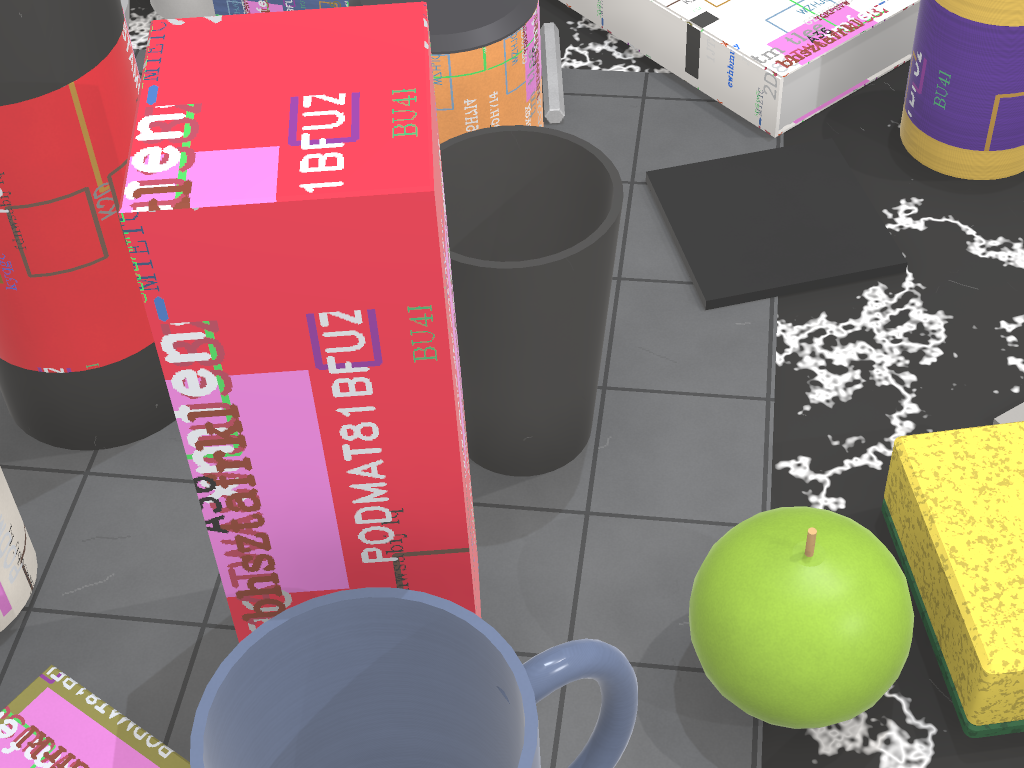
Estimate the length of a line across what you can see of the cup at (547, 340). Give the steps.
Actual size ≈ 11.8 cm
Opposite edges: (527, 126), (559, 467)
Apparent size = sqrt((559 - 527)^2 + (467 - 126)^2) = 342 px
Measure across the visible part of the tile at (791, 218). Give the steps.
Actual size ≈ 8.2 cm
Opposite edges: (674, 241), (871, 203)
Apparent size = sqrt((871 - 674)^2 + (241 - 203)^2) = 201 px
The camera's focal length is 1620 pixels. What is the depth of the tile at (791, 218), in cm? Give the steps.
Distance from the camera = focal length * actual size / apparent size = 1620 * 8.2 / 201 = 66.1 cm
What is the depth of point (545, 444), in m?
0.551
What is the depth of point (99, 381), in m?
0.558
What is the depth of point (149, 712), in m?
0.504
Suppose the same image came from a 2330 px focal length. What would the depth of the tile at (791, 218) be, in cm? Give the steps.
Distance from the camera = focal length * actual size / apparent size = 2330 * 8.2 / 201 = 95.1 cm
